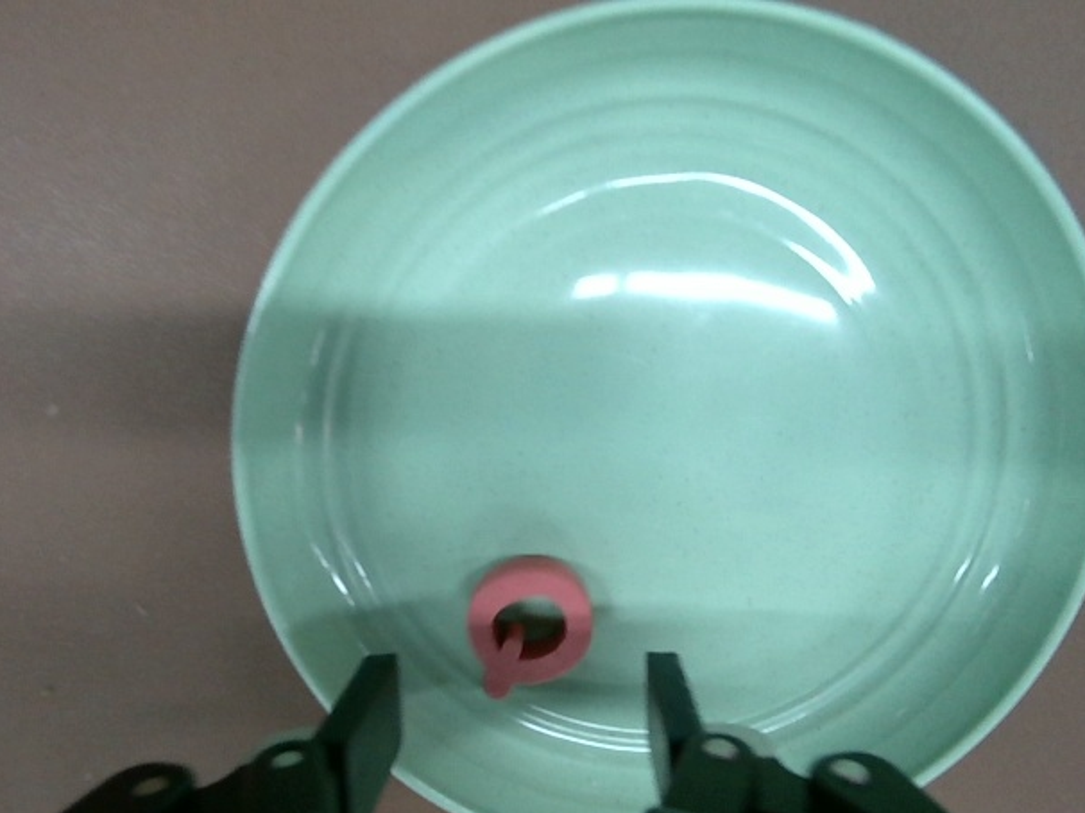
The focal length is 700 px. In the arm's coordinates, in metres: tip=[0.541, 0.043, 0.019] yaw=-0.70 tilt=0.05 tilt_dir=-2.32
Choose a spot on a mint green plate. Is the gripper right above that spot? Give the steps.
Mint green plate: at (692, 299)
Spot straight below the gripper: (524, 656)
Error right in the picture ≈ 0.041 m
Error up in the picture ≈ 0.089 m
Picture right, in the arm's axes = (cos(yaw), sin(yaw)) = (cos(-0.70), sin(-0.70)) = (0.765, -0.644)
Picture up, in the arm's axes = (-sin(yaw), cos(yaw)) = (0.644, 0.765)
Move = error right × picture right + error up × picture up = 0.041 × (0.765, -0.644) + 0.089 × (0.644, 0.765) = (0.089, 0.042) m
Goal = tip + move = (0.541, 0.043) + (0.089, 0.042) = (0.630, 0.085) m
Length of the move = √(0.089² + 0.042²) = 0.098 m
Lined up (within 0.02 m)? 0.098 ≥ 0.02, so no
